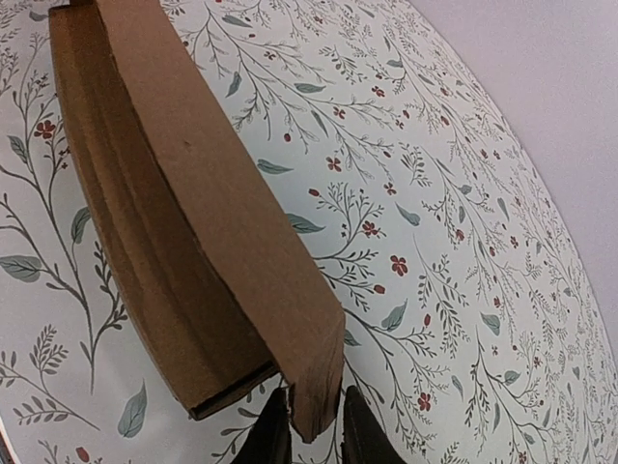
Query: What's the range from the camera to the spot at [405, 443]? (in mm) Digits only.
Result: 185
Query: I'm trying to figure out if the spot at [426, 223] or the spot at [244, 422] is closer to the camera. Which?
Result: spot at [244, 422]
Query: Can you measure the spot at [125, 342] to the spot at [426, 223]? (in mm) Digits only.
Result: 246
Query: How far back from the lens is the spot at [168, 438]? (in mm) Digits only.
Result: 133
